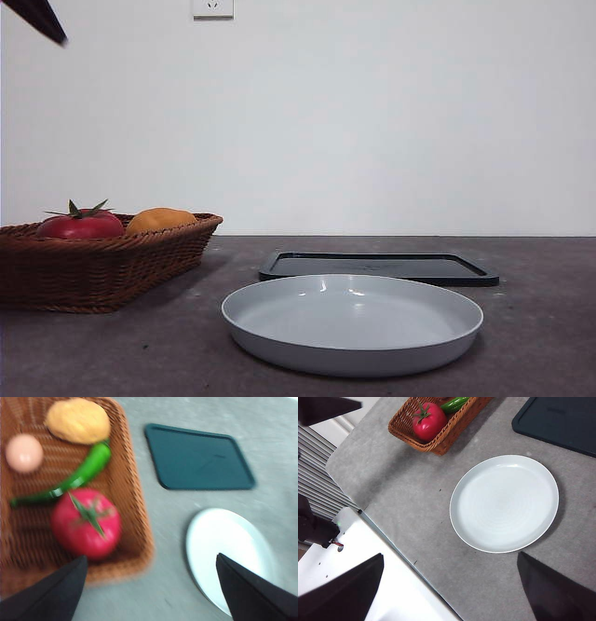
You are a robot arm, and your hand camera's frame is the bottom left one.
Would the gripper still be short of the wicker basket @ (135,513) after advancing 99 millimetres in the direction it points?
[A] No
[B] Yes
B
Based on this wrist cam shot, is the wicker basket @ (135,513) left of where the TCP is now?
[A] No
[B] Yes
B
